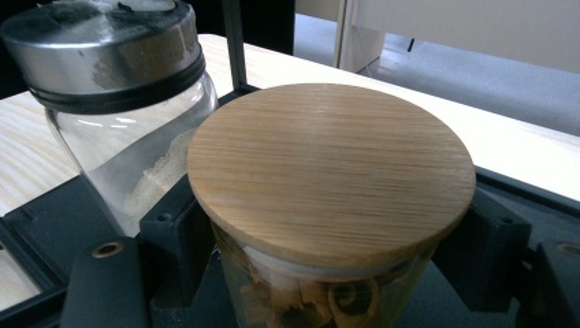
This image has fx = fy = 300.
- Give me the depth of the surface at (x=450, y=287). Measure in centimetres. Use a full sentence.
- Relative to the camera, the surface at (x=450, y=287) sits at a depth of 13.5 centimetres.
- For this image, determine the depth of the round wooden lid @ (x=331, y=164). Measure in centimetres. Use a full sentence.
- The round wooden lid @ (x=331, y=164) is at a depth of 6.6 centimetres.
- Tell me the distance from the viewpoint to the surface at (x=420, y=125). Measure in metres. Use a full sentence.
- From where the picture was taken, the surface at (x=420, y=125) is about 0.079 metres away.
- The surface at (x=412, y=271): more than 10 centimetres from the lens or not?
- no
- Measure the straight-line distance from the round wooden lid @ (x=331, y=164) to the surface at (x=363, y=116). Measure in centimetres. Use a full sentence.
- The round wooden lid @ (x=331, y=164) and the surface at (x=363, y=116) are 2.3 centimetres apart.
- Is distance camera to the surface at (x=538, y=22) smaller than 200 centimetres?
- yes
